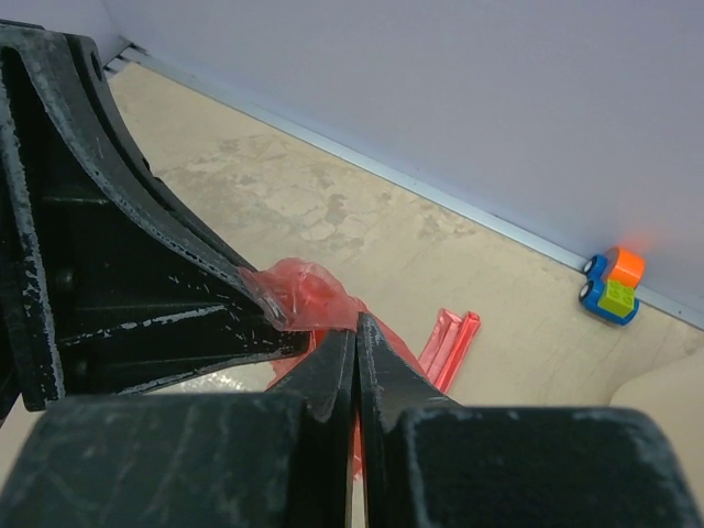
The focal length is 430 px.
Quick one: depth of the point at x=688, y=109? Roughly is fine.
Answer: 0.38 m.
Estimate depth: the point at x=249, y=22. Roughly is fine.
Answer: 0.53 m.
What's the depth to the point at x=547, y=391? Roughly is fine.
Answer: 0.48 m.
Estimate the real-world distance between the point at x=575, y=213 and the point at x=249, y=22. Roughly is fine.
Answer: 0.47 m.
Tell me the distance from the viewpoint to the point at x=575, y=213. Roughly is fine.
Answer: 0.53 m.
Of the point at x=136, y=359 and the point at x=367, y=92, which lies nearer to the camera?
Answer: The point at x=136, y=359.
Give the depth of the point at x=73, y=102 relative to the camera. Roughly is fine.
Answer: 0.10 m.
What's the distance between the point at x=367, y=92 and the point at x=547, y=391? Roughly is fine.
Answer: 0.41 m.
